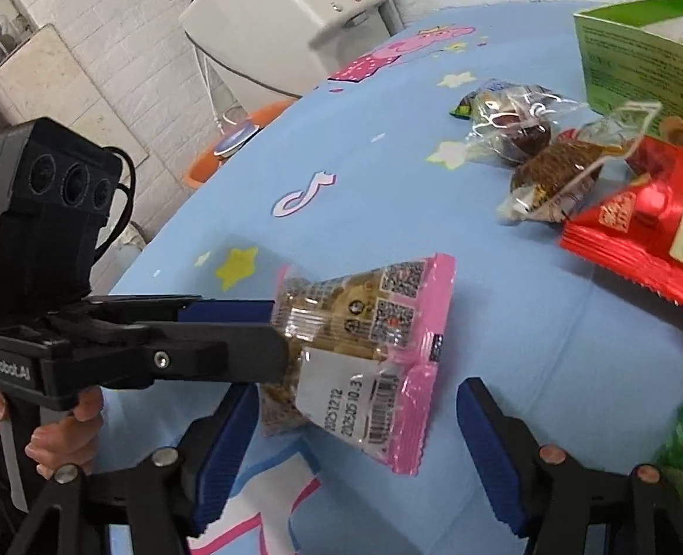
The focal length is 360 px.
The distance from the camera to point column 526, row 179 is 134 millimeters.
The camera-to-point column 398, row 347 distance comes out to 115 millimeters.
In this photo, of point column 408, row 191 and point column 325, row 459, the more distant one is point column 408, row 191.
